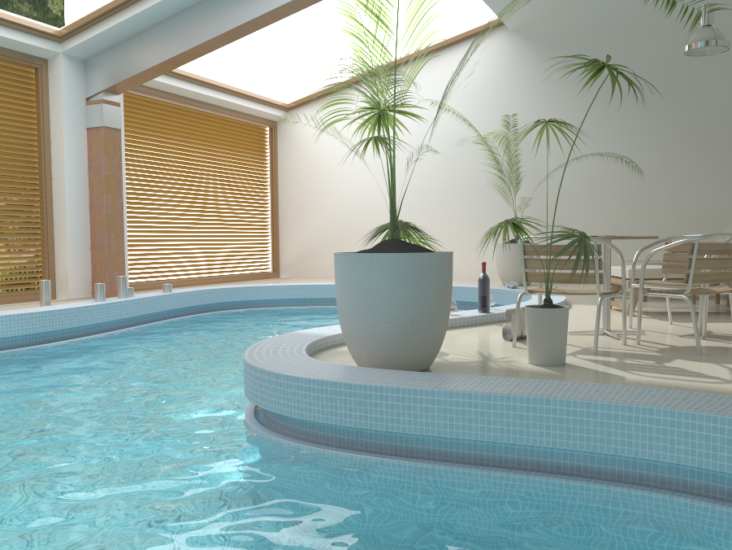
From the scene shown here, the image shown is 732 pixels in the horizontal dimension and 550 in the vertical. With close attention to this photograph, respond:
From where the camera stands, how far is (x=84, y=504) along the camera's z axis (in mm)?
2671

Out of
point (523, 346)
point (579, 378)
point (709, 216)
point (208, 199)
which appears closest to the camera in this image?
point (579, 378)

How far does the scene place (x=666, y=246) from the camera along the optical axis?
14.9ft

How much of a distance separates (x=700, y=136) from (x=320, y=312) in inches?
247

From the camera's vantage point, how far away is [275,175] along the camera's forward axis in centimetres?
1384

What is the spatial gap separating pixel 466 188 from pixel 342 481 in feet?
32.4

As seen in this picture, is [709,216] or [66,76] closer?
[66,76]

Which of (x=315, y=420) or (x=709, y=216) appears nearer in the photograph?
(x=315, y=420)

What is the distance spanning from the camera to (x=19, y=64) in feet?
28.7

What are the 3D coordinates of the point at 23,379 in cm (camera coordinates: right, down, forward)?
(-246, 75, 517)

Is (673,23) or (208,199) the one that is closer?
(673,23)

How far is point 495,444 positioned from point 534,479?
0.24 meters

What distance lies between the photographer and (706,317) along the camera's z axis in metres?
5.00

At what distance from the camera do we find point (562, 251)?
371cm

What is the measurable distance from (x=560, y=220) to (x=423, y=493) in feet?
31.4

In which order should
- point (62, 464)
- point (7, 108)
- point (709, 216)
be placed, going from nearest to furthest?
point (62, 464), point (7, 108), point (709, 216)

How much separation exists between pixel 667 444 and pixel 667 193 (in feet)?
30.3

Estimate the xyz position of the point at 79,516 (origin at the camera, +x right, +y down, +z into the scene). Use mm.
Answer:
(-1022, 858, 2560)

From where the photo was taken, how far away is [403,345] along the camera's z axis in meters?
3.74

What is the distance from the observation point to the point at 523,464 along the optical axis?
3.03 metres

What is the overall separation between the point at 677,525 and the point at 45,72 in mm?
8946

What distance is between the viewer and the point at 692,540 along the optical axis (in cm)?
229

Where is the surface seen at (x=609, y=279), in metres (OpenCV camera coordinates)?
(1.79, 0.03, 5.28)
